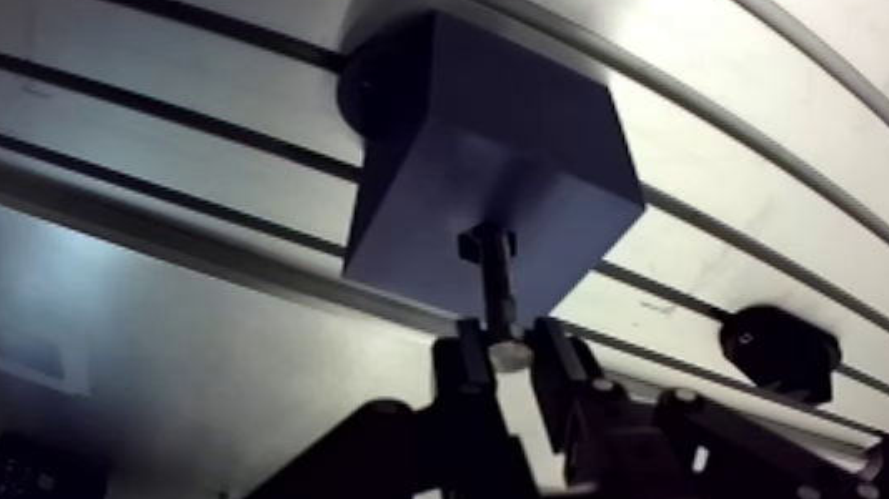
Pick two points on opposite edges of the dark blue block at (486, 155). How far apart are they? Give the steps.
Physical span ≈ 9.9 cm
Edge pixels: (428, 306), (527, 50)
Apparent span = √((527 − 428)² + (306 − 50)²) = 274 px
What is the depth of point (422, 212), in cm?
19.4
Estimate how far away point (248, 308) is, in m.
0.334
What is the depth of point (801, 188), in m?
0.252
